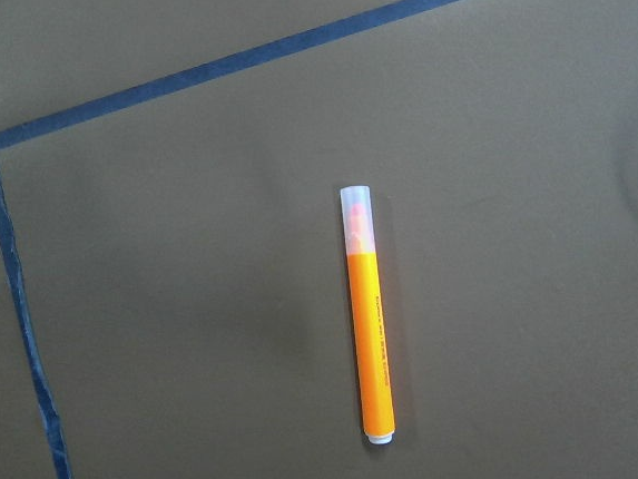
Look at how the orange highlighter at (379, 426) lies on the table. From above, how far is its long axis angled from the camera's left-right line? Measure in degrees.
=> 84 degrees
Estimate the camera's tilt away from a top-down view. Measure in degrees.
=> 7 degrees
